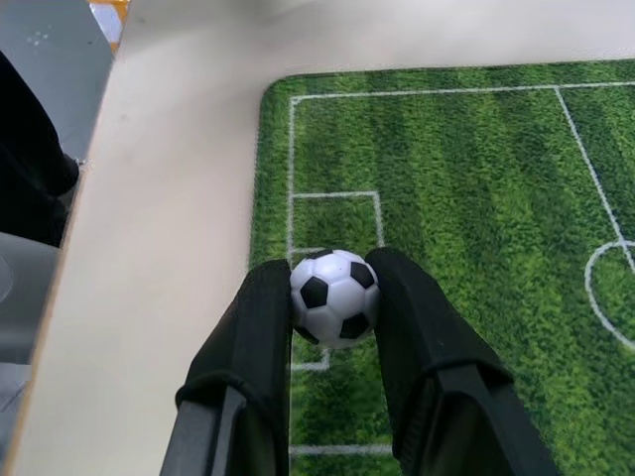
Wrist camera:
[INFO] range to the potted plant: not in view
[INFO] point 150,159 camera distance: 15.1 cm
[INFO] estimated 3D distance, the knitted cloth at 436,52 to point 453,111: not in this picture
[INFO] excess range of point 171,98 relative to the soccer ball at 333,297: 8.4 cm
